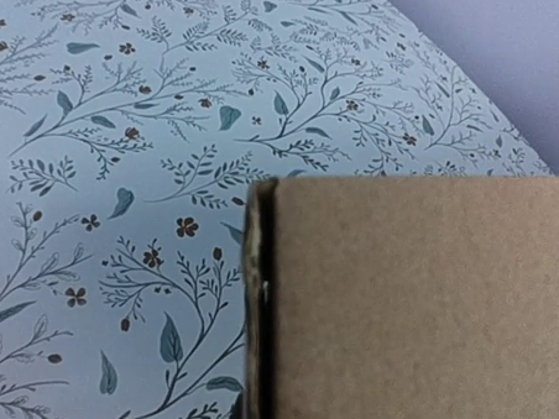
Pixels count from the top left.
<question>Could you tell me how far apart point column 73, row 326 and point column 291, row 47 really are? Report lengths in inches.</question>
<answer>14.9 in</answer>
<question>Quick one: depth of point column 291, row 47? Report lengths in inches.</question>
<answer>18.4 in</answer>
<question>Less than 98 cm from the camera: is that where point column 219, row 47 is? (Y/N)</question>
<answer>Y</answer>
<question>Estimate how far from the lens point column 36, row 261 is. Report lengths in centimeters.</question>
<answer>24.1 cm</answer>
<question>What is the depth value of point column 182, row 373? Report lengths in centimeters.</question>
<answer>24.2 cm</answer>
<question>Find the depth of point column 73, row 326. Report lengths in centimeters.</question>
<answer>23.1 cm</answer>
